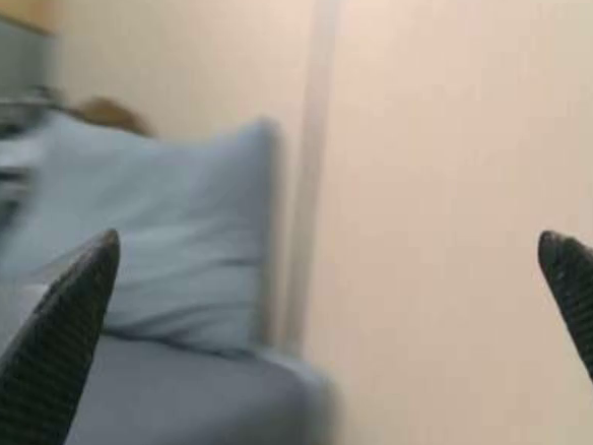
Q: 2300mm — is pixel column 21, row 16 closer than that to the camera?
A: yes
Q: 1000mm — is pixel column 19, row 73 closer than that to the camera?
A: no
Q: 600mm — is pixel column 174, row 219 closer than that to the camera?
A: no
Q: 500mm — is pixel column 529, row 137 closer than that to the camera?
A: no
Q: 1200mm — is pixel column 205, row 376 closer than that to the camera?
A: yes
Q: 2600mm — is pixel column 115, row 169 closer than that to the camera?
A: yes
